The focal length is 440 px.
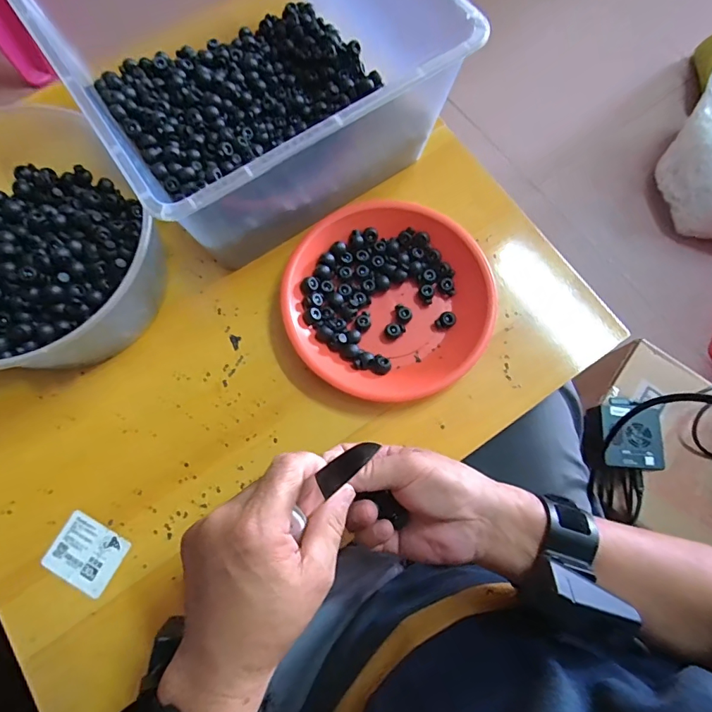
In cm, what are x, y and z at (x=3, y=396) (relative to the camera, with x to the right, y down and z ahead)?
(-32.4, 3.7, 40.8)

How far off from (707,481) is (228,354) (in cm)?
59.9

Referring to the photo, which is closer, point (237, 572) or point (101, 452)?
point (237, 572)

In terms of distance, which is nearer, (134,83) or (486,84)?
(134,83)

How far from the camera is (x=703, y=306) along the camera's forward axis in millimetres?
903

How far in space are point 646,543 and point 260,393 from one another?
0.324 metres

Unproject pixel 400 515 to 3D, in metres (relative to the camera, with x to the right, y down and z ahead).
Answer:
(0.033, 0.118, 0.327)

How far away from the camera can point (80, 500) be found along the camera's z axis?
0.389m

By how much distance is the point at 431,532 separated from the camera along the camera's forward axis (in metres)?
0.310

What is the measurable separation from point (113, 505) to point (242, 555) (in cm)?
21.0

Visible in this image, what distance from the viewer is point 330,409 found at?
1.346ft

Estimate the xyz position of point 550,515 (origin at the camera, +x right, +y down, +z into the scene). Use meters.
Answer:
(0.135, 0.111, 0.307)

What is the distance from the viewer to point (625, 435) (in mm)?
534

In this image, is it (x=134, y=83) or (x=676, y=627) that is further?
(x=134, y=83)

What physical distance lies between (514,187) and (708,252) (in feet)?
1.348

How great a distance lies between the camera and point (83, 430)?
40.5 cm

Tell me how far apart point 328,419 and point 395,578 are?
0.514 ft

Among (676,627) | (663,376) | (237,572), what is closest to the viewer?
(237,572)

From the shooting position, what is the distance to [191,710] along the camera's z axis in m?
0.236

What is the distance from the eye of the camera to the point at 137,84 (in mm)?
448

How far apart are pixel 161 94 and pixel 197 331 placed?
0.245 meters

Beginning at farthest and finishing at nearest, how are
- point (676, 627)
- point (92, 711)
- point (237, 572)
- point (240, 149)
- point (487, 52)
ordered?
point (487, 52) > point (240, 149) > point (92, 711) > point (676, 627) > point (237, 572)

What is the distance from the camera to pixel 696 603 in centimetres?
28.5
